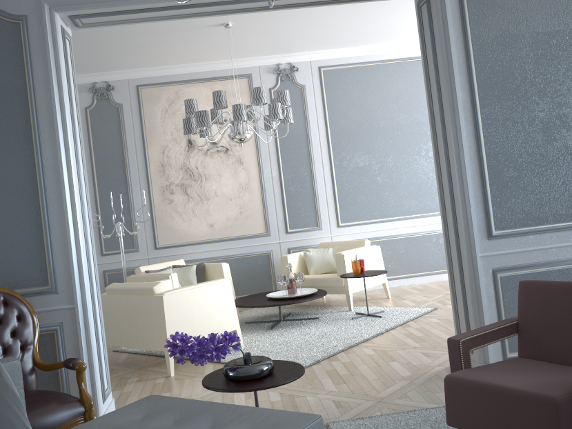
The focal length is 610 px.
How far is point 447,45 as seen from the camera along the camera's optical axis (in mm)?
3326

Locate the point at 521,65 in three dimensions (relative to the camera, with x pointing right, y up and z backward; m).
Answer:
(1.28, 0.81, -3.36)

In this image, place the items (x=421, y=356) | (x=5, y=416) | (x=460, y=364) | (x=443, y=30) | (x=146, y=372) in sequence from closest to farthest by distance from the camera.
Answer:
(x=5, y=416) → (x=460, y=364) → (x=443, y=30) → (x=421, y=356) → (x=146, y=372)

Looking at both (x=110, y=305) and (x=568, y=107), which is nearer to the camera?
(x=568, y=107)

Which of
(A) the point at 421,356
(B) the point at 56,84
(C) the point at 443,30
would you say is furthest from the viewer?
(A) the point at 421,356

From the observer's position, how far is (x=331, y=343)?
178 inches

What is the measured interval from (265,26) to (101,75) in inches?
82.5

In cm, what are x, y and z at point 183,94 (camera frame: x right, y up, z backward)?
(-115, 135, -677)

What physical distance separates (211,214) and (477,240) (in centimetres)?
394

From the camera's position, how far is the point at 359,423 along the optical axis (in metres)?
2.85

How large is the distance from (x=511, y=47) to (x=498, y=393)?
2029 millimetres

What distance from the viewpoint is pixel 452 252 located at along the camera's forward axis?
353 centimetres

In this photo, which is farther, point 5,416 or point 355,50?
point 355,50

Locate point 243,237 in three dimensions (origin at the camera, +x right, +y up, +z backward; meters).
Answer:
(-0.48, -0.26, -6.83)

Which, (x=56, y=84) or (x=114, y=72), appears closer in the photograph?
(x=56, y=84)

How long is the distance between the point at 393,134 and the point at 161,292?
148 inches

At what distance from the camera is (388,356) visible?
401 cm

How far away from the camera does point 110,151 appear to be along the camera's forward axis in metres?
6.69

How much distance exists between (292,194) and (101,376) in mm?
3971

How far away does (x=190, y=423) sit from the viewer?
203 cm

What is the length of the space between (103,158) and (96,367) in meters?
3.94

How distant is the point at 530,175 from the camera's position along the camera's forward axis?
132 inches

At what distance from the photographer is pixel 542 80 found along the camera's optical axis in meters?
3.37
